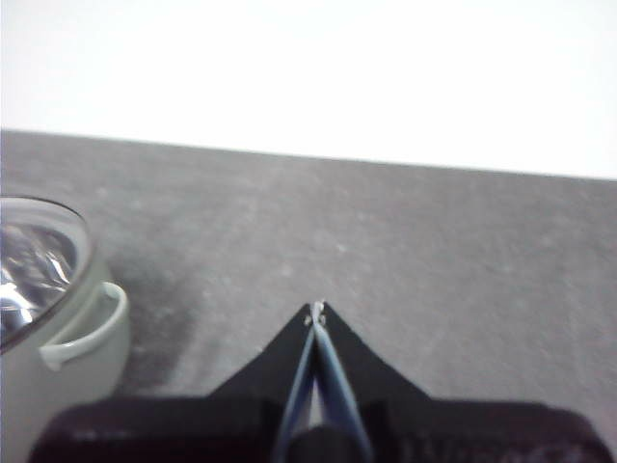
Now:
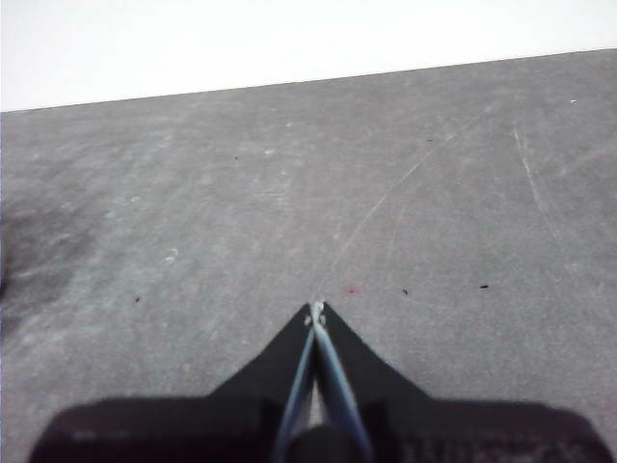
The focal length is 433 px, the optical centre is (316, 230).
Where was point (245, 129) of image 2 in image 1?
[321, 213]
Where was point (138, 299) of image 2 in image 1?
hidden
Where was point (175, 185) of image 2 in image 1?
[260, 270]
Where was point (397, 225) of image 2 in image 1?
[452, 366]
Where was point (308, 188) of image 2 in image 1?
[376, 301]
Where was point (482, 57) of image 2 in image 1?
[547, 167]
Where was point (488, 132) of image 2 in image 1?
[543, 270]
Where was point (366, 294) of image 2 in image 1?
hidden
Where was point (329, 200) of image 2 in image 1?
[393, 320]
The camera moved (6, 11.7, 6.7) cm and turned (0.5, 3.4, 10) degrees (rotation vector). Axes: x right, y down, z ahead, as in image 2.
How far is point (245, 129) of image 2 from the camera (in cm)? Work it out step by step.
In image 1: (321, 213)
Lens distortion: small
Corrected for the turn = (321, 213) rotated by (-0.5, -3.4, -10) degrees = (293, 218)
Shift in y = 218 - 129 = 89 px
Pixels from centre = 218 - 230 = -12 px
Depth = (focal length × move down - pixels from centre × move ahead) / shift = (433 × 11.7 - (-12) × 6.7) / 89 = (5066.1 - (-80.4)) / 89 = 5146.5 / 89 = 57.8 cm
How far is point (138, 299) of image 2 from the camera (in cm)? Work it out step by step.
In image 1: hidden, so can't triangulate
Depth ≈ 32.6 cm
